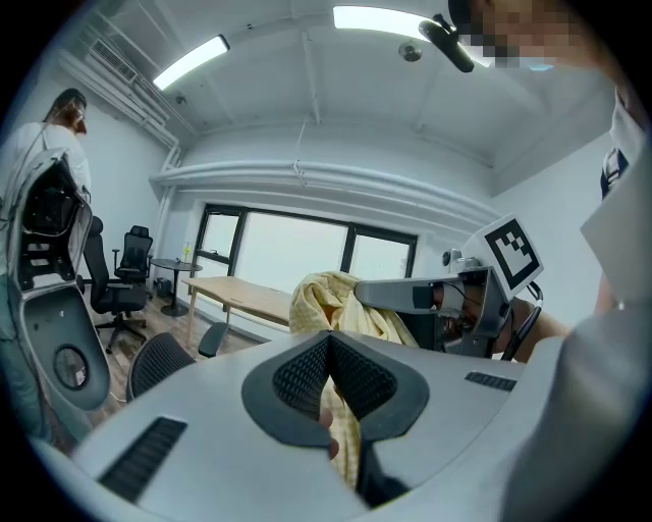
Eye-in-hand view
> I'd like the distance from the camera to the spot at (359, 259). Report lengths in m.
~2.23 m
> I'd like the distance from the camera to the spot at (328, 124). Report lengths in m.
~1.94 m
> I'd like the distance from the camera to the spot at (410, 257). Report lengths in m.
~2.12 m
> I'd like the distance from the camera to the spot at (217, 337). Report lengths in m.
~0.62 m
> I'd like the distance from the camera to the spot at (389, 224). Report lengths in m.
~1.97 m
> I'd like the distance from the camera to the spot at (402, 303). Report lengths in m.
~0.14 m
